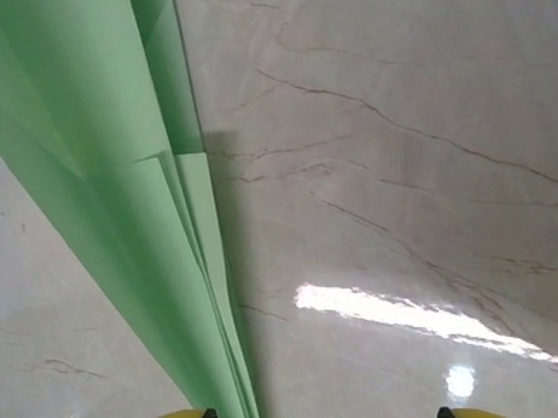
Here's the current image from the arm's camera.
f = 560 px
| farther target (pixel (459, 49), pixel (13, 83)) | pixel (13, 83) |
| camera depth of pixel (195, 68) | 14.1 centimeters |
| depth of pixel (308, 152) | 12.7 centimeters |
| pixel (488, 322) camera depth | 11.2 centimeters |
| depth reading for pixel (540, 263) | 10.4 centimeters |
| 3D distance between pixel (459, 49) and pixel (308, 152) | 4.0 centimeters |
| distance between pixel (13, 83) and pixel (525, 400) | 17.1 centimeters |
